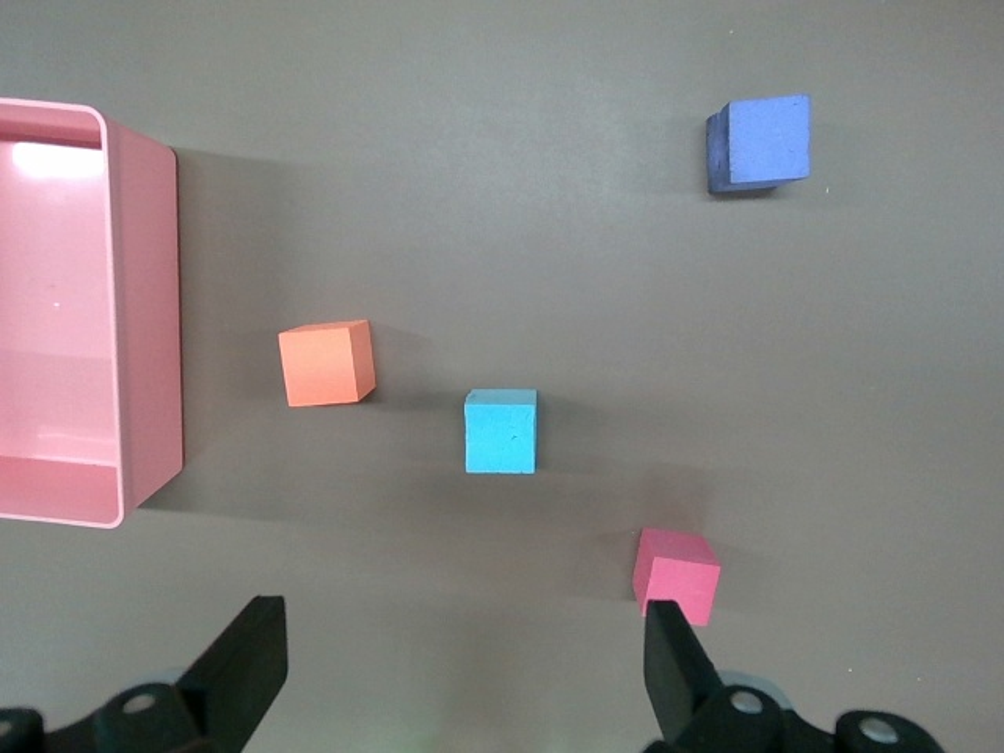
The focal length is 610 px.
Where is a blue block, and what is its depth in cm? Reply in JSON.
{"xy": [758, 137], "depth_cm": 45.0}
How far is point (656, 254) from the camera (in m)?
0.528
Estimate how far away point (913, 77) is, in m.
0.490
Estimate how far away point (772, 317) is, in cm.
53.4
